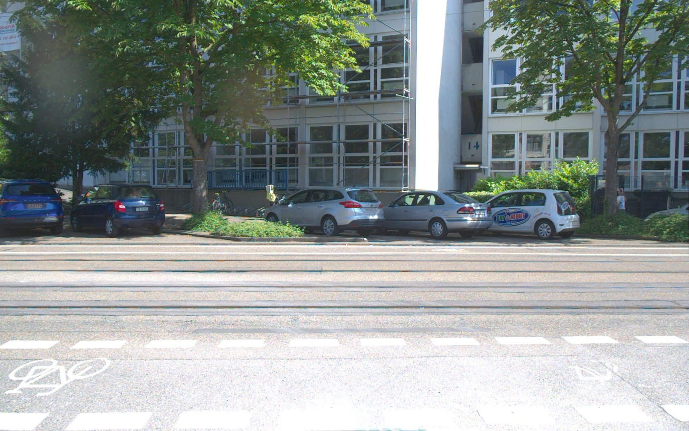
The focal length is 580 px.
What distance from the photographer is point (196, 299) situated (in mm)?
7775

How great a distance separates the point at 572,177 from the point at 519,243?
33.0 feet

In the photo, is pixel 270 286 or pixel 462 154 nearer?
pixel 270 286

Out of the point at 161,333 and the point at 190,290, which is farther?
the point at 190,290

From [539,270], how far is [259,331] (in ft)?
20.0

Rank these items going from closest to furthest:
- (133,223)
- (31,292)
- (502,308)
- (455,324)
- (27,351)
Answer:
(27,351) < (455,324) < (502,308) < (31,292) < (133,223)

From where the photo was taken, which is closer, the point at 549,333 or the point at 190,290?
the point at 549,333

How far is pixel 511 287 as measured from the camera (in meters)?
8.66

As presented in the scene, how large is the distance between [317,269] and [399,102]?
1633 centimetres

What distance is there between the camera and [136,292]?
8182 millimetres

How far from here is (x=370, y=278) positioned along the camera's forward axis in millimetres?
9483

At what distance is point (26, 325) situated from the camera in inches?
252

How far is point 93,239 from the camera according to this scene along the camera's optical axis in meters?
16.6

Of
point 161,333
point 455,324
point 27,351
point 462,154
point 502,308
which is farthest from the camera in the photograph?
point 462,154

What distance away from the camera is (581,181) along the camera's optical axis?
24.2m

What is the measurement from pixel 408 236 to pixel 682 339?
12.3 metres

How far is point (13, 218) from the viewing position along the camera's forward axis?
1612cm

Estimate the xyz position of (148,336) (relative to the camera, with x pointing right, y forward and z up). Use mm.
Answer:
(-2136, 6133, -1249)

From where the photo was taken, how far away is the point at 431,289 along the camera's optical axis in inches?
338

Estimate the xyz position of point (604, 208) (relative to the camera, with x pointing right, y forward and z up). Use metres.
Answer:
(8.50, 19.36, 0.10)

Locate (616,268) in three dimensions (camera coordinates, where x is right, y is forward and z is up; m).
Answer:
(4.96, 10.79, -1.00)

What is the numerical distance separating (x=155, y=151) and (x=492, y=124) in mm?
18189

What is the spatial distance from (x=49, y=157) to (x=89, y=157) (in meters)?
1.58
